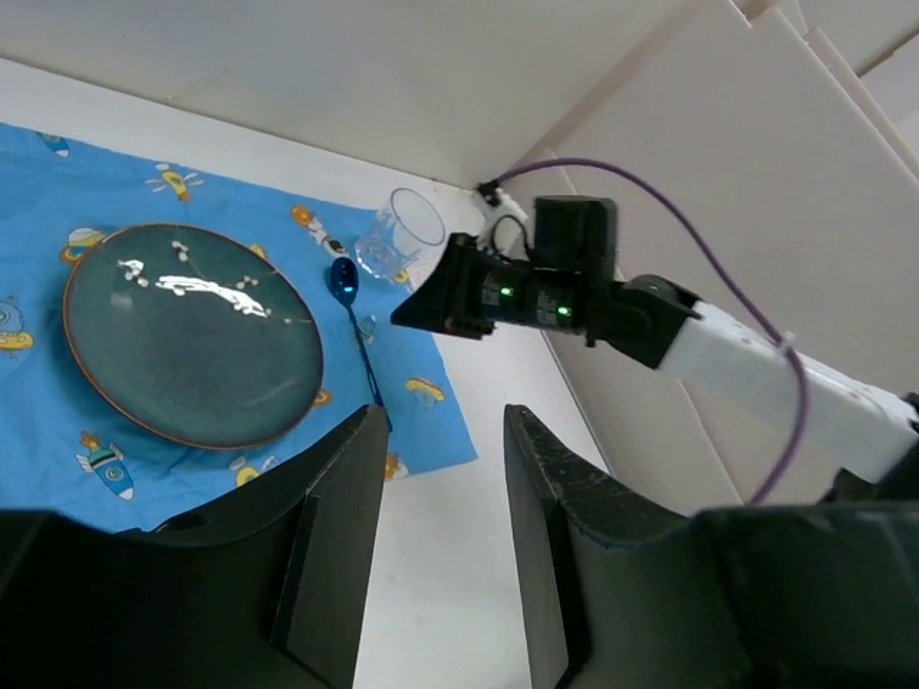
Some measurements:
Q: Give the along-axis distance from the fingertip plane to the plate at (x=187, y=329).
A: Approximately 23.6 cm
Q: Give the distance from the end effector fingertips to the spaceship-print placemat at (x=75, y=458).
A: Approximately 35.2 cm
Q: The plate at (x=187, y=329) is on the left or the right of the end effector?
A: Left
